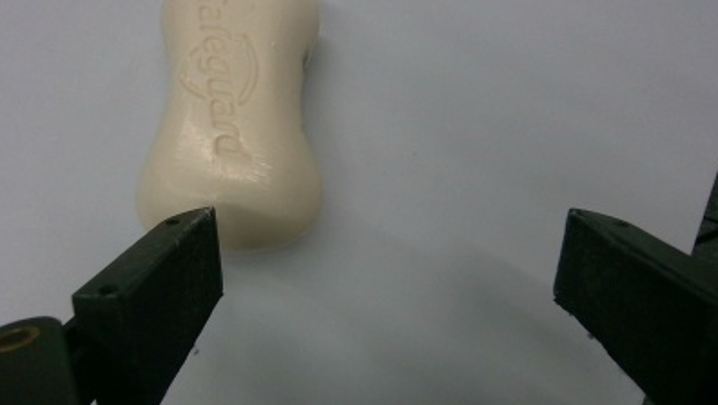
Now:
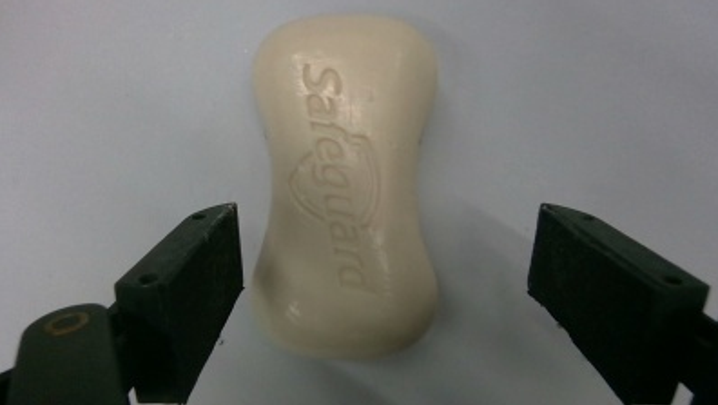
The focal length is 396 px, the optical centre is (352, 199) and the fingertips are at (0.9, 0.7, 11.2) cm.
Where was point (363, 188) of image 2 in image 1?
[242, 74]
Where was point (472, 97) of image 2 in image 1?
[359, 52]
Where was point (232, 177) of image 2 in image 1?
[142, 116]
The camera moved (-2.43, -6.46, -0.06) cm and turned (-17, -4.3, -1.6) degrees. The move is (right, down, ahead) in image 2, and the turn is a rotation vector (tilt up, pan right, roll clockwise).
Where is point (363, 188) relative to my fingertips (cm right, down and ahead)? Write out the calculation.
Same point in image 1: (242, 74)
Lens distortion: small
With the camera's turn undone = (242, 74) rotated by (17, 4.3, 1.6) degrees = (265, -72)
Shift in y = -72 - 188 = -260 px
Pixels from centre = -72 - 199 = -271 px
Depth = (focal length × move down - pixels from centre × move ahead) / shift = (396 × (-6.46) - (-271) × (-0.06)) / (-260) = (-2558.16 - 16.26) / (-260) = -2574.42 / (-260) = 9.9 cm
Right of the camera = (x - centre x) × depth / focal length = (363 - 352) × 9.9 / 396 = 0.3 cm
Down from the camera = (y - centre y) × depth / focal length = (188 - 199) × 9.9 / 396 = -0.3 cm
From the fingertips = (right, down, depth) - fingertips = (0.3, -0.3, 9.9) - (0.9, 0.7, 11.2) = (-0.6, -1.0, -1.3) cm
Is that point where the fingertips would close? maybe
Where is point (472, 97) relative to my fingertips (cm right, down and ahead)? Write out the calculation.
Same point in image 1: (359, 52)
Lens distortion: small
With the camera's turn undone = (359, 52) rotated by (17, 4.3, 1.6) degrees = (400, -104)
Shift in y = -104 - 97 = -201 px
Pixels from centre = -104 - 199 = -303 px
Depth = (focal length × move down - pixels from centre × move ahead) / shift = (396 × (-6.46) - (-303) × (-0.06)) / (-201) = (-2558.16 - 18.18) / (-201) = -2576.34 / (-201) = 12.8 cm
Right of the camera = (x - centre x) × depth / focal length = (472 - 352) × 12.8 / 396 = 3.9 cm
Down from the camera = (y - centre y) × depth / focal length = (97 - 199) × 12.8 / 396 = -3.3 cm
From the fingertips = (right, down, depth) - fingertips = (3.9, -3.3, 12.8) - (0.9, 0.7, 11.2) = (3.0, -4.0, 1.6) cm
Is that point where the fingertips would close? no
